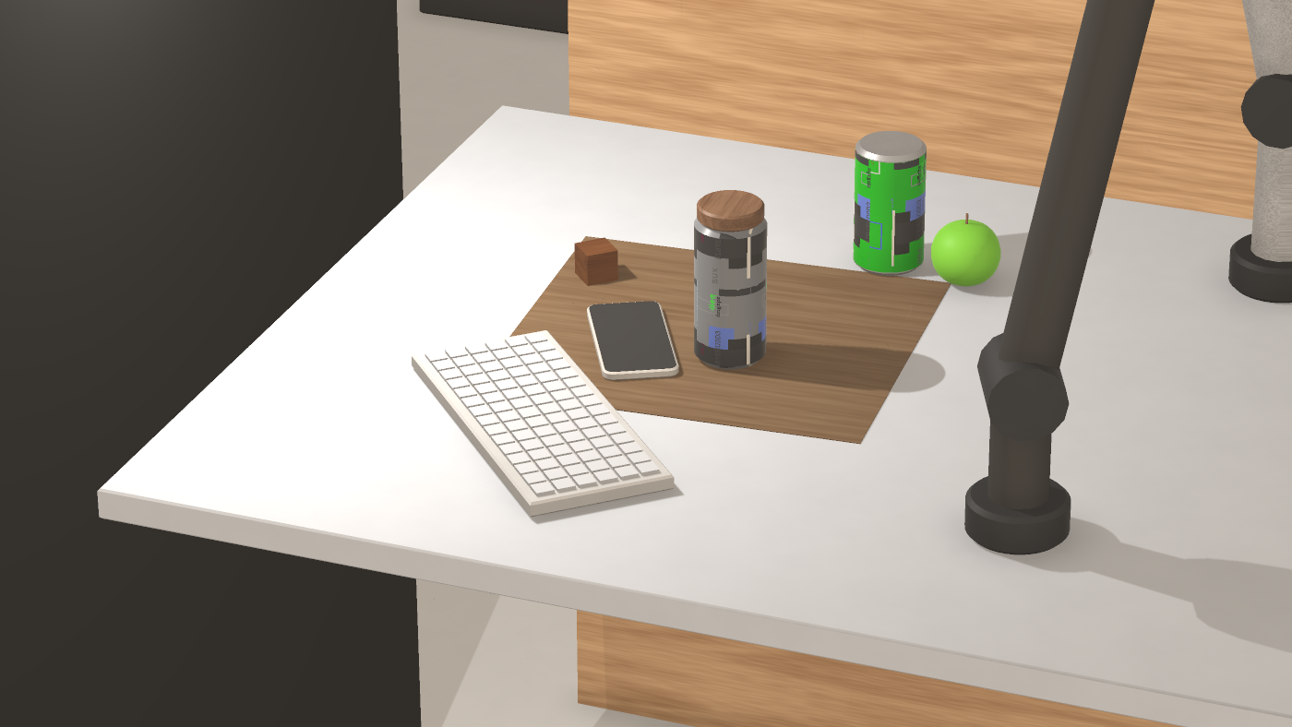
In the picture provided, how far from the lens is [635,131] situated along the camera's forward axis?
4284 mm

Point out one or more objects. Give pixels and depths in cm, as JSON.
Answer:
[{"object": "phone", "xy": [632, 340], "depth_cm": 384.5}, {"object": "jar", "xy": [730, 280], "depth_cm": 376.5}]

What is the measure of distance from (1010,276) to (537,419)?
1.765 feet

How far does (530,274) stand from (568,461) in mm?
407

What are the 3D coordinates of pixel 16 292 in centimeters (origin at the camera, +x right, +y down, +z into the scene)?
(-54.3, -6.1, 367.9)

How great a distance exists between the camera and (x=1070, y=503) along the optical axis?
3523 millimetres

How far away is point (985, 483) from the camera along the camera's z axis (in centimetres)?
354.6

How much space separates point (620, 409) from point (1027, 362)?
0.446m

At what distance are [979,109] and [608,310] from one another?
646 millimetres

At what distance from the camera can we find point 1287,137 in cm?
385.5

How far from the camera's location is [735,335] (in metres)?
3.789

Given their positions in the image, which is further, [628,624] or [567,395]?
[628,624]

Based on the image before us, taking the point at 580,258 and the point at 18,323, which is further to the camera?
the point at 580,258

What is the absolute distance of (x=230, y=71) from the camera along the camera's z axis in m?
4.009

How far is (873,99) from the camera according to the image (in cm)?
442.1

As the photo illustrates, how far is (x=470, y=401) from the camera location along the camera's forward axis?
3.721m

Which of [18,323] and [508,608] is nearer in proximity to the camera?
[18,323]

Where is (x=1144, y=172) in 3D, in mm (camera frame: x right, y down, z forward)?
(507, -195, 4342)
